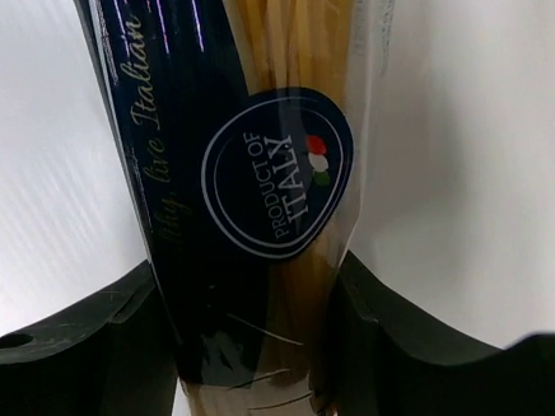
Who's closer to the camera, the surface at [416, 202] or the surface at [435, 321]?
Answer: surface at [435, 321]
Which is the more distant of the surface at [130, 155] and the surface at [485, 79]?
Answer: surface at [485, 79]
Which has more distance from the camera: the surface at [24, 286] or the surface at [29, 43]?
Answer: surface at [24, 286]
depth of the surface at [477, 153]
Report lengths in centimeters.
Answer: 13.0
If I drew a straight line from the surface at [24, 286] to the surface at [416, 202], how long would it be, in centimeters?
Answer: 12.6
